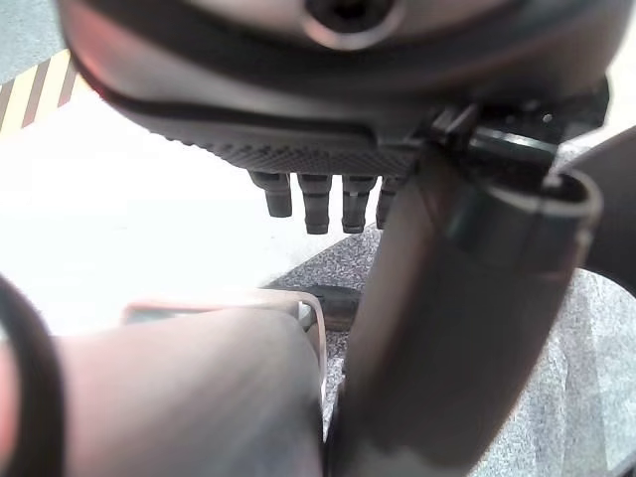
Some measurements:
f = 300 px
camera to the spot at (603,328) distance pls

57 cm.

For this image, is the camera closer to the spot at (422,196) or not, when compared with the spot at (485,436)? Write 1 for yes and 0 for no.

1

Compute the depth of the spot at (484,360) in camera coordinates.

6 cm.

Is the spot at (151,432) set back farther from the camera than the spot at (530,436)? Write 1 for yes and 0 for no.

0

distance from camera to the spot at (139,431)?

7 cm.

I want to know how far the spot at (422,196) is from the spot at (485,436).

7 cm.

